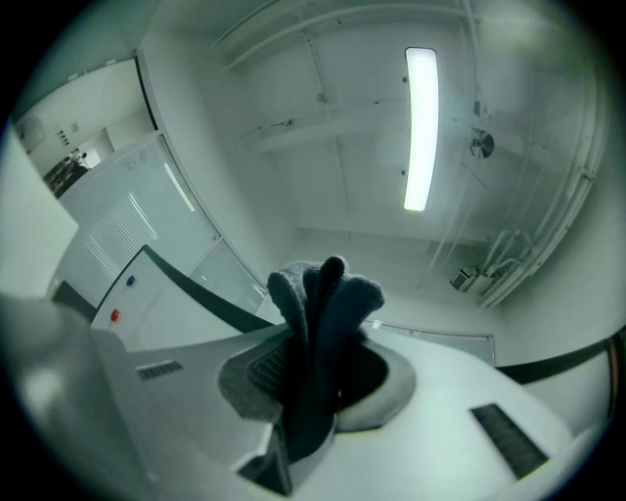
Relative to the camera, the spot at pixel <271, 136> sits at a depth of 1.70 m.
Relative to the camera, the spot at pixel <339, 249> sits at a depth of 2.66 m.
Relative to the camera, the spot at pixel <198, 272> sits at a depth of 1.34 m.
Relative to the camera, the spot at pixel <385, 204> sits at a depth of 1.98 m.
